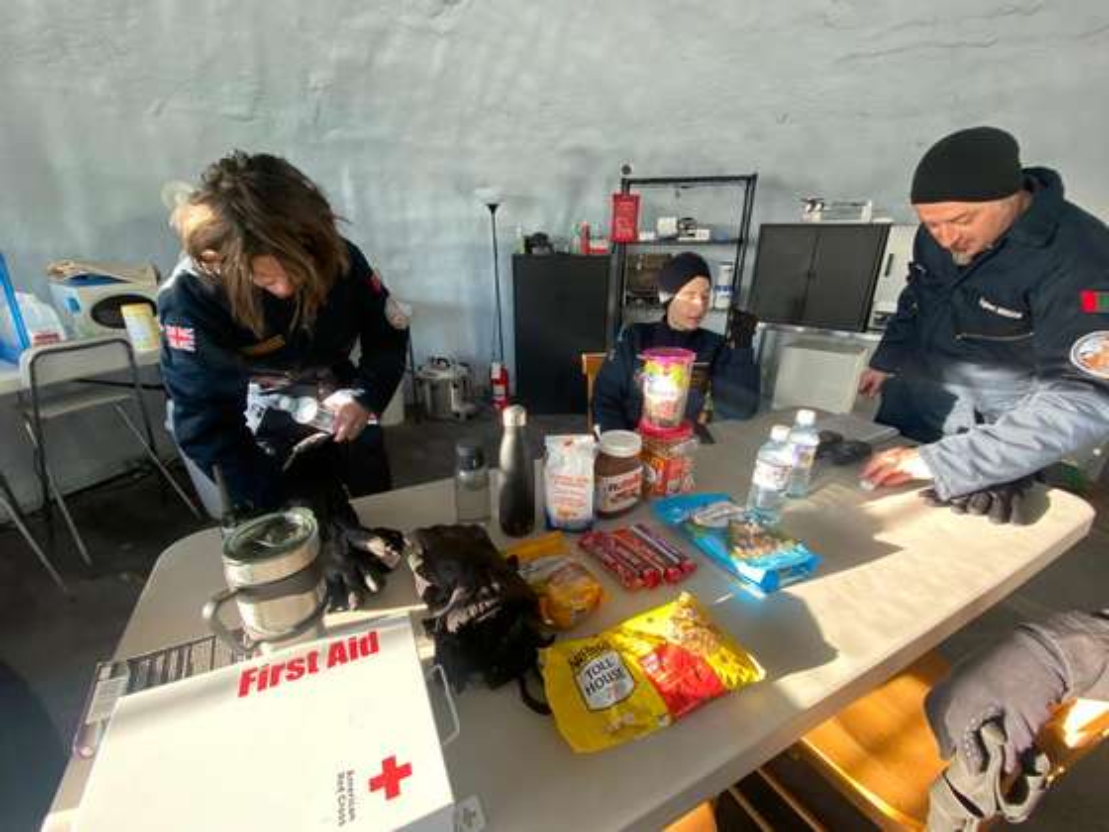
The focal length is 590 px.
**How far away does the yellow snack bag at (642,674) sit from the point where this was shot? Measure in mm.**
about 782 millimeters

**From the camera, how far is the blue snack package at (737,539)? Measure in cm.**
about 104.2 centimeters

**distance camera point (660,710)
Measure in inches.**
about 29.2 inches

